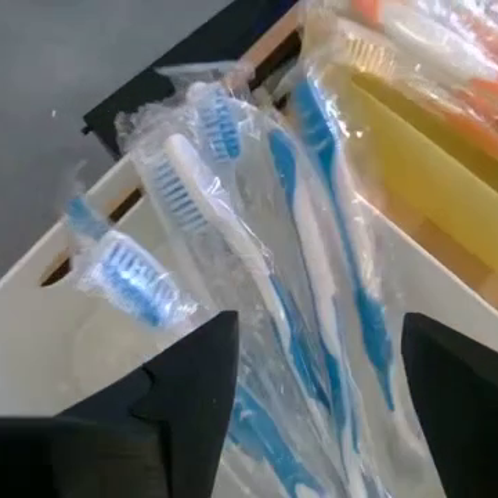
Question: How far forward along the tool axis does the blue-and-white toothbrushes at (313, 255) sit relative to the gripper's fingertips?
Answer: about 44mm

